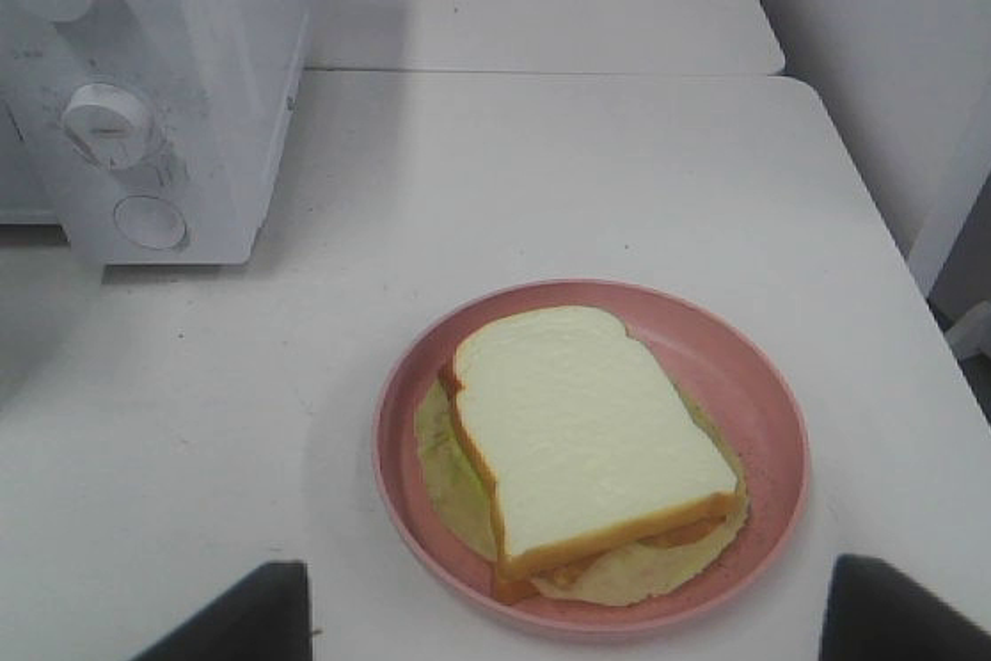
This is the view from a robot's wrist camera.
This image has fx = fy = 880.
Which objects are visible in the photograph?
A sandwich, a pink plate, part of a white appliance with a dial, and dark gripper fingers are visible.
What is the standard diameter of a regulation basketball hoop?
18 inches (about 46 cm)
Tool tip moves 20 cm along its heading. Still short of the sandwich at column 578, row 436 afterwards? (yes/no)
Yes.
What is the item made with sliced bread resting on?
It is resting on a round pink plate.
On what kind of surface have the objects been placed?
The objects have been placed on a plain white tabletop with rounded corners.
